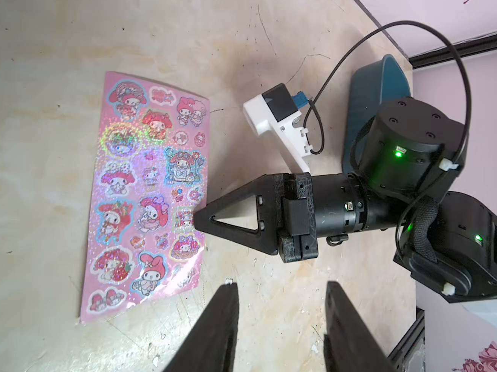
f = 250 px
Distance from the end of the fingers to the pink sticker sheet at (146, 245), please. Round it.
15 centimetres

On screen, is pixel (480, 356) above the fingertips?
no

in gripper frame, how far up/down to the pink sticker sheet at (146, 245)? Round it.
7 centimetres down

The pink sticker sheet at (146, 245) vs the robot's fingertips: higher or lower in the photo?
higher

